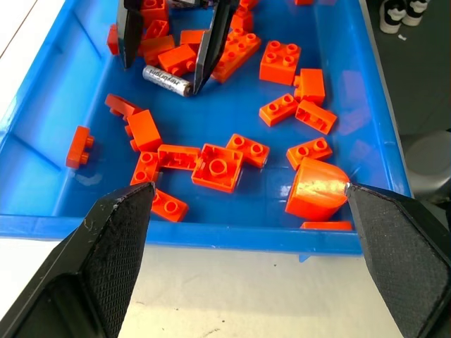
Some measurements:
Query: Which way should I push the orange brick at 280,58 to get it farther from the battery at 152,74: left or right, from the camera's view?
A) left B) right
Result: B)
Query: Seen from the camera, does reaching the battery at 152,74 from its right put the hand between the orange brick at 280,58 and the battery at 152,74?
A) no B) yes
Result: B)
